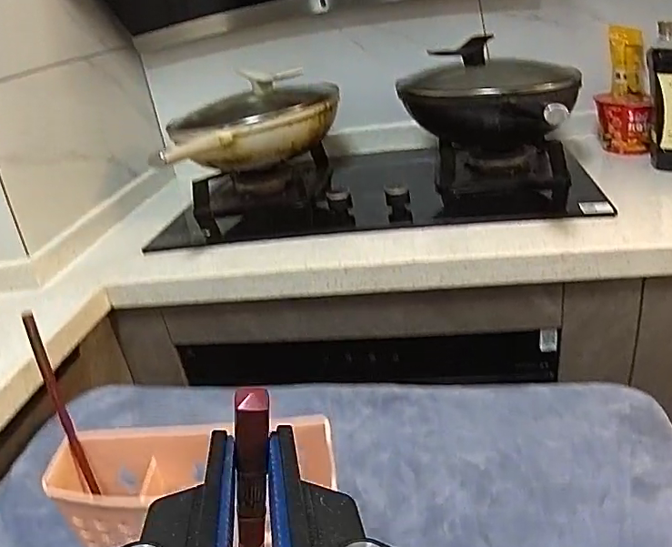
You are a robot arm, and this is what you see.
distance camera to the pink slotted plastic holder at 115,500 (cm): 29.9
sensor-to-dark maroon chopstick at 251,518 distance (cm): 12.1
range the pink slotted plastic holder at 115,500 to the dark maroon chopstick at 251,518 (cm): 22.4
closer one (the surface at 299,20, the surface at 219,524): surface at 219,524
nearer item, the surface at 480,300 vs the surface at 625,505: surface at 625,505
viewer distance to the surface at 446,105 (cm): 82.8
the surface at 617,219 / the surface at 299,20 distance (cm): 79.2
